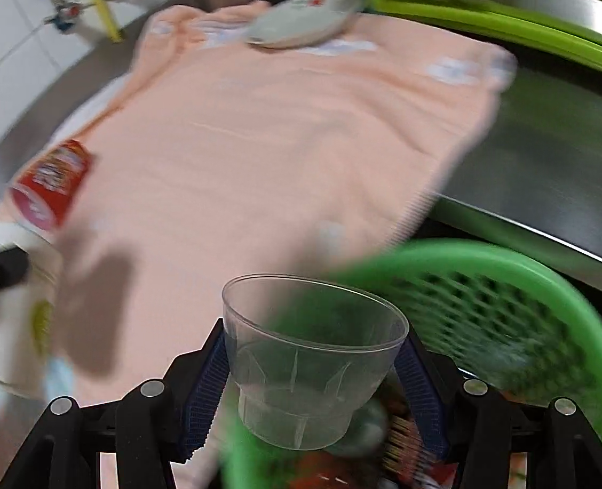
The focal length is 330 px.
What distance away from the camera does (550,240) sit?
0.567ft

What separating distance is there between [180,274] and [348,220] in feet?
0.420

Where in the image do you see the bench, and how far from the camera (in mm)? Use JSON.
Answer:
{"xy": [551, 177], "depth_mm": 193}

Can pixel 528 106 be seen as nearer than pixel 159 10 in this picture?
Yes

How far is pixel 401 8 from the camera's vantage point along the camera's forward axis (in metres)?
0.284

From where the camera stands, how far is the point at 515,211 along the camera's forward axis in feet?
0.623

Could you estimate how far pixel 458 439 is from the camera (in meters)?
0.061

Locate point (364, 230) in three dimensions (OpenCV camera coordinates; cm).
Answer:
(4.6, -1.0, 23.6)

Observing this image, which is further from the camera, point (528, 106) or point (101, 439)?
point (528, 106)

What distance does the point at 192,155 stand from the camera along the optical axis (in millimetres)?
303

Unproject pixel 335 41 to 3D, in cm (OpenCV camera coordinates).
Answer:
(4.4, -26.8, 37.2)

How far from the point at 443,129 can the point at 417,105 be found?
3.4cm

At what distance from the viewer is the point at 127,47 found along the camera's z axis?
18.47 inches

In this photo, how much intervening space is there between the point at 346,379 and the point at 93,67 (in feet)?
2.068

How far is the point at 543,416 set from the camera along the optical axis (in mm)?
62

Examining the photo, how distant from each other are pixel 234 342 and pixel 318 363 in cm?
2.9

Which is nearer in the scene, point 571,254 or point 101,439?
point 101,439

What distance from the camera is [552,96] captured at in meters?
0.233

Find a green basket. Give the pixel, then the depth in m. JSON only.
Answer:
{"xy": [578, 333], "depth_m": 0.163}

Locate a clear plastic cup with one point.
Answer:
[311,359]
